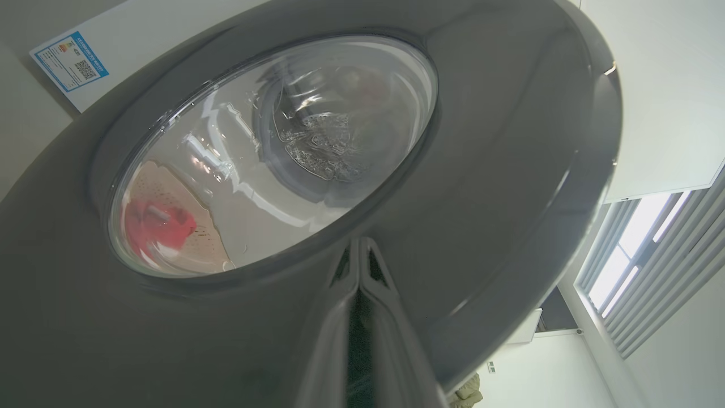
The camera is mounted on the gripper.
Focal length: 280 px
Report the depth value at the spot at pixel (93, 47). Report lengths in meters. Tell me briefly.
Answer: I'd estimate 0.314 m.
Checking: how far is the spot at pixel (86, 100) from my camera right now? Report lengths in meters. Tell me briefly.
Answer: 0.347 m from the camera.
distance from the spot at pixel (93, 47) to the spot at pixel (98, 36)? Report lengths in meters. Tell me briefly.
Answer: 0.016 m
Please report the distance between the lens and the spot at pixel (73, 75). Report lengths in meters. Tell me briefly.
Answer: Close to 0.327 m.
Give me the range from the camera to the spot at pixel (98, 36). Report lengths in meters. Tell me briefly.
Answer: It's 0.309 m away.
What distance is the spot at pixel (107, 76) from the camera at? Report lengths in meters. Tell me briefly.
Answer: 0.336 m or so.
